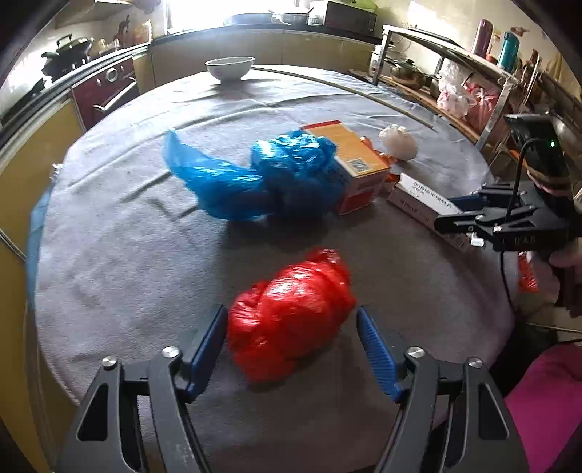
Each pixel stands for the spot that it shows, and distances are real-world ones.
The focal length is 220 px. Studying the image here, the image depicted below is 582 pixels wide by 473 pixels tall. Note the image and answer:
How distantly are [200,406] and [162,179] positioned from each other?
214 mm

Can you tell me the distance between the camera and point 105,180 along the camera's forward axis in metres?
0.201

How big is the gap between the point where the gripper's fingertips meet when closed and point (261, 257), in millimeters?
49

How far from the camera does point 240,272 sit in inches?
6.13

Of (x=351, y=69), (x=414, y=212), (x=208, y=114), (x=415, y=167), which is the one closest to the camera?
(x=414, y=212)

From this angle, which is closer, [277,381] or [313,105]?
[277,381]

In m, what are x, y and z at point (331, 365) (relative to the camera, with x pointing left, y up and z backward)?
(-0.026, -0.073, -0.125)

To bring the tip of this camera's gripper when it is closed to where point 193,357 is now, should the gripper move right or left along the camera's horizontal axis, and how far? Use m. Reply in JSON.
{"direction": "left", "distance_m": 0.036}

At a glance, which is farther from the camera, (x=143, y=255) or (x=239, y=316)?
(x=143, y=255)

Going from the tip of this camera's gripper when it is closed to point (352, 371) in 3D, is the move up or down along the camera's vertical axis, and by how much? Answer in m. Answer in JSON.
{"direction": "down", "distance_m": 0.042}

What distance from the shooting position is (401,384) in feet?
0.205

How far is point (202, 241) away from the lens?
0.167m

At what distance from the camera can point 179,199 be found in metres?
0.188

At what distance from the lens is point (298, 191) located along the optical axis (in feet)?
0.477

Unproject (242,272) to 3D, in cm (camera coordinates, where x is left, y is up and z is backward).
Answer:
(3.4, -1.6, -15.6)

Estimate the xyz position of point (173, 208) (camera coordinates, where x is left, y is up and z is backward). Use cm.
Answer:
(10.7, 3.8, -18.3)

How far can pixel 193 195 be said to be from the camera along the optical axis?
0.631 ft

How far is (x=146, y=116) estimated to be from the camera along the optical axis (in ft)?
0.991

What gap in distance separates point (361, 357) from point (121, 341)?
167mm

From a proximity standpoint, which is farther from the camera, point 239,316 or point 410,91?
point 410,91

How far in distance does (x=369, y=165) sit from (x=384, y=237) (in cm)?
6.4

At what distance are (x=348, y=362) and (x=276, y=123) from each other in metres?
0.300

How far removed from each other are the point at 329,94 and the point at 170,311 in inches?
18.63

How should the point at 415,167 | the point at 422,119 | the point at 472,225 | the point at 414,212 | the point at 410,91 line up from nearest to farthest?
1. the point at 472,225
2. the point at 414,212
3. the point at 415,167
4. the point at 422,119
5. the point at 410,91

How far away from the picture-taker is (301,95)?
36.4cm

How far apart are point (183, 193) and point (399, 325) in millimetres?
218

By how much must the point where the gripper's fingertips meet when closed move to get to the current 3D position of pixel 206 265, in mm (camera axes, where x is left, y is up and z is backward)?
(61, 23, -25)
